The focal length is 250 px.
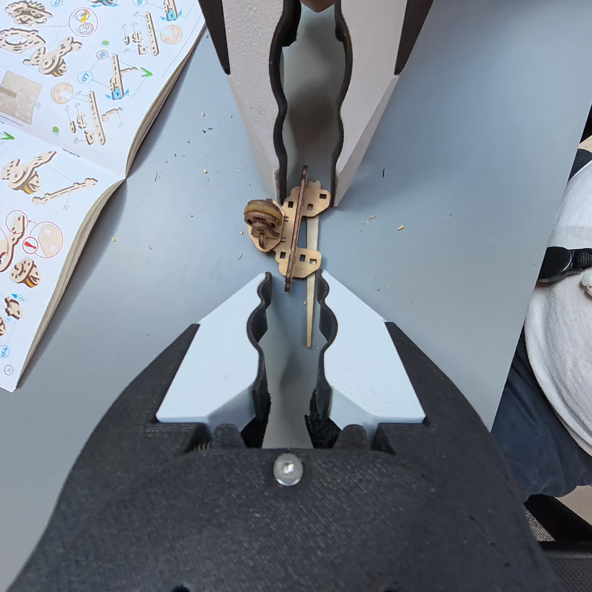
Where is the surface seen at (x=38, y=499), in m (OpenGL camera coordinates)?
(-0.155, -0.123, -0.150)

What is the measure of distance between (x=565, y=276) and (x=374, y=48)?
237 mm

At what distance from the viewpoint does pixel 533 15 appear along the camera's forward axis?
16.3 centimetres

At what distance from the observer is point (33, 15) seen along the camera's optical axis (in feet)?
0.56

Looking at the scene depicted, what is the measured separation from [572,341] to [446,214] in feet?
0.57

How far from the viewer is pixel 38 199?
0.15 meters

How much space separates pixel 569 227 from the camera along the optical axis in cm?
21.9

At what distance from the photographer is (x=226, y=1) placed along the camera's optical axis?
0.10 meters

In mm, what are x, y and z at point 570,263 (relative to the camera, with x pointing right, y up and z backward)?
(225, 26, -204)

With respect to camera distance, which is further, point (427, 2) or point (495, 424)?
point (495, 424)

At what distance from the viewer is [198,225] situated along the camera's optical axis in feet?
0.53

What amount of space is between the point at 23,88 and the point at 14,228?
9.5cm

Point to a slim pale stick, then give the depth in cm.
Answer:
[310, 307], 15.4 cm

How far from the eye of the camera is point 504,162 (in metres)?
0.16

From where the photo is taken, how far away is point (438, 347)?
0.495ft

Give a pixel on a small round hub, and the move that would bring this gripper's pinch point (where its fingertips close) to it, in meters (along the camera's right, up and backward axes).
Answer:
(262, 221), offset (-0.017, 0.025, 0.022)

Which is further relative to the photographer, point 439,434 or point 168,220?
point 168,220

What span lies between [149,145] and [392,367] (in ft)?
0.65

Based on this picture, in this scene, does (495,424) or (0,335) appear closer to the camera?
(0,335)

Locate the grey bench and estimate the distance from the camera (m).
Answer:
(179, 243), 0.160 m
